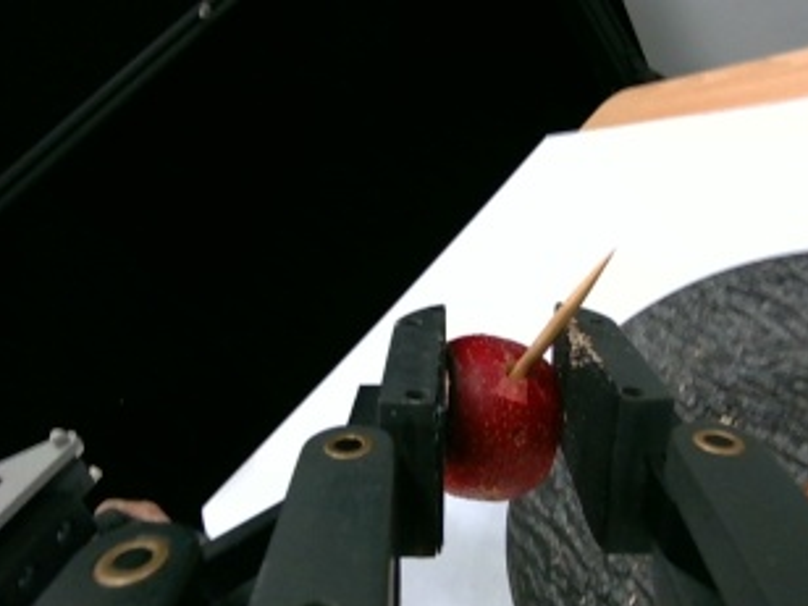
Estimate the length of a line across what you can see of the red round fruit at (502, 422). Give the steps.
Physical size ≈ 2.8 cm
Edges: (500, 500), (506, 340)
Size in the image = √((506 − 500)² + (500 − 340)²) = 160 px
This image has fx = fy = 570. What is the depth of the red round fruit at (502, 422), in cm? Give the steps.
Depth = focal length × physical size / size in the image = 570 × 2.8 / 160 = 10.0 cm
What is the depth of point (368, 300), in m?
1.163
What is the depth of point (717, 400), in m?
0.239
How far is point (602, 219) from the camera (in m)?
0.424
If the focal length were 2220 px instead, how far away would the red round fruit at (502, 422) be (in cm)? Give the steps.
Depth = focal length × physical size / size in the image = 2220 × 2.8 / 160 = 38.9 cm
